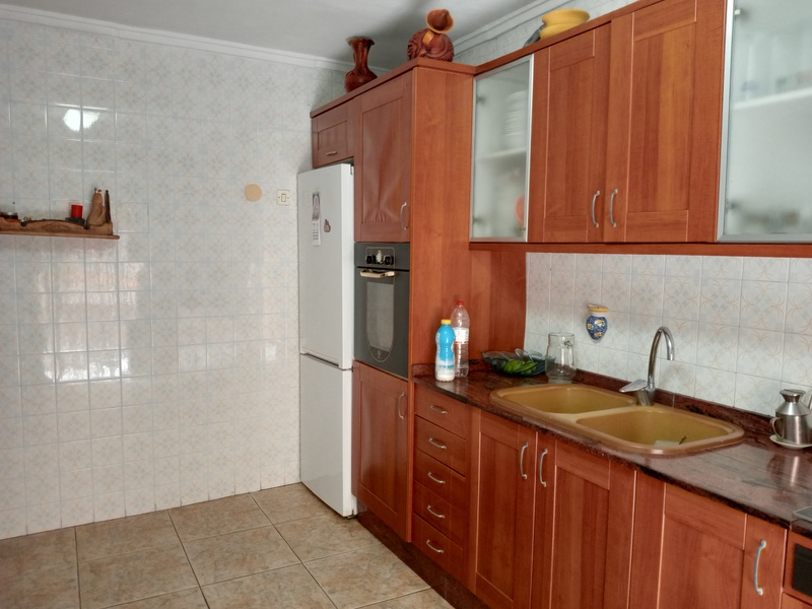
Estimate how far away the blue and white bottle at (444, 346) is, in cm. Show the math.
Edges: (444, 318), (444, 382)
True span ≈ 26.0 cm
Span in the image = 382 - 318 = 64 px
Focal length ≈ 660 px
Distance = focal length · true span / span in the image = 660 · 26.0 / 64 = 268.1 cm
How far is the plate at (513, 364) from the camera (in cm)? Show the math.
Edges: (483, 360), (545, 360)
True span ≈ 27.0 cm
Span in the image = 545 - 483 = 62 px
Distance = focal length · true span / span in the image = 660 · 27.0 / 62 = 287.4 cm
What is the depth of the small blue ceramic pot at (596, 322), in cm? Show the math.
Edges: (599, 305), (594, 340)
True span ≈ 14.0 cm
Span in the image = √((599 - 594)² + (340 - 305)²) = 35 px
Distance = focal length · true span / span in the image = 660 · 14.0 / 35 = 264.0 cm
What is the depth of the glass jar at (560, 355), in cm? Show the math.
Edges: (560, 332), (560, 383)
True span ≈ 20.5 cm
Span in the image = 383 - 332 = 51 px
Distance = focal length · true span / span in the image = 660 · 20.5 / 51 = 265.3 cm
